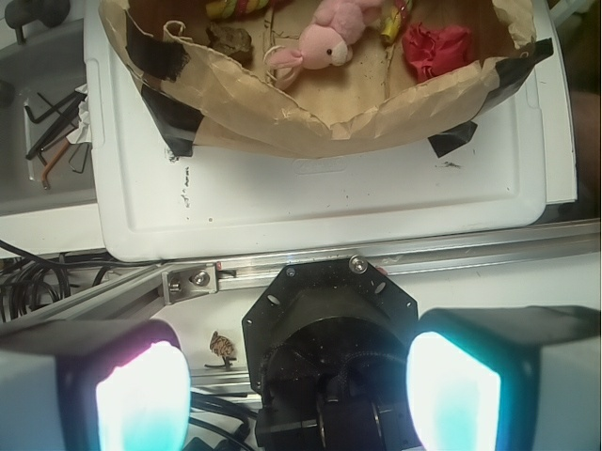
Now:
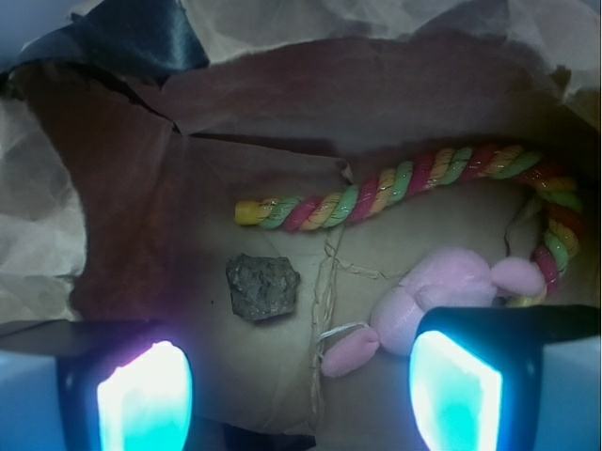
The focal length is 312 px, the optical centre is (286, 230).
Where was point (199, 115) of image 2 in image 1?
out of view
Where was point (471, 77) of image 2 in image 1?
out of view
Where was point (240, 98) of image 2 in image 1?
out of view
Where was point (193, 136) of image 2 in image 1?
out of view
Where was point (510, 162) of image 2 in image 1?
out of view
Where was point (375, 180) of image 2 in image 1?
out of view
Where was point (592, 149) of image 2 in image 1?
out of view
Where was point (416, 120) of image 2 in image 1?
out of view
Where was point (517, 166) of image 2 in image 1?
out of view
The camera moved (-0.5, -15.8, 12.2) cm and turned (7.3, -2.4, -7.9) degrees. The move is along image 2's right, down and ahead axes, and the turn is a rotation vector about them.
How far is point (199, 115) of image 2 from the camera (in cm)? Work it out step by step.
In image 1: out of view, so can't triangulate
Depth by eye ≈ 14.2 cm
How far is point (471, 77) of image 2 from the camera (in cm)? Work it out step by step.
In image 1: out of view, so can't triangulate
Depth by eye ≈ 11.8 cm
